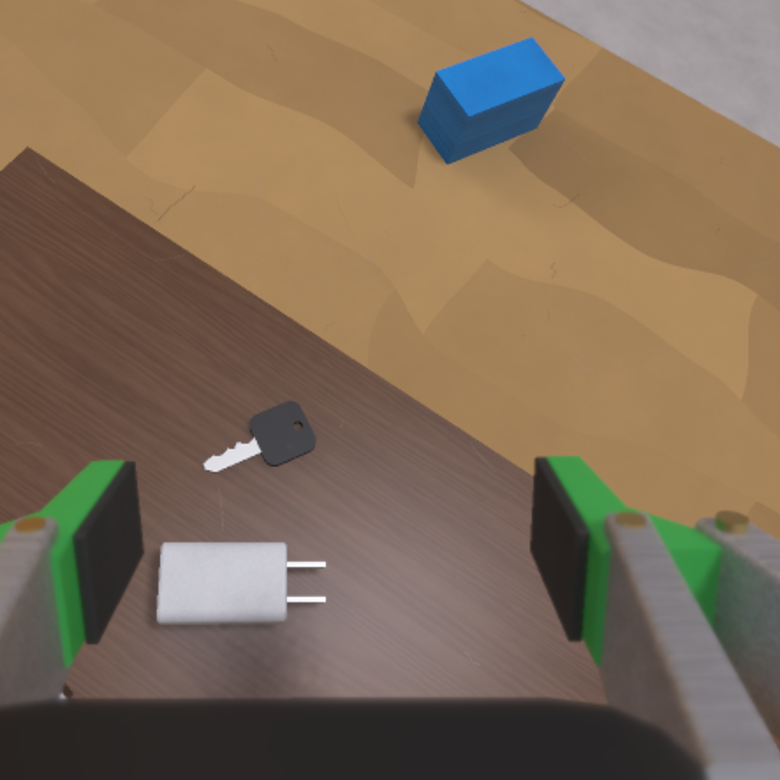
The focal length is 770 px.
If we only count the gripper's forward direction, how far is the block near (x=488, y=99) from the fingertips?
254mm
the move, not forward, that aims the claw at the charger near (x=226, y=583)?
Left: 43mm; down: 88mm
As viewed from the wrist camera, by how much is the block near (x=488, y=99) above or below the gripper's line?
Up: 87mm
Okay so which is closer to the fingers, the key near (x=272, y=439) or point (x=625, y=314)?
The key near (x=272, y=439)
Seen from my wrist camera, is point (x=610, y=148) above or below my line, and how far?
Up: 64mm
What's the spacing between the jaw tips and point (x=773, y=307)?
335mm
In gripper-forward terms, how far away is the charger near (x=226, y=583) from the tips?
112mm
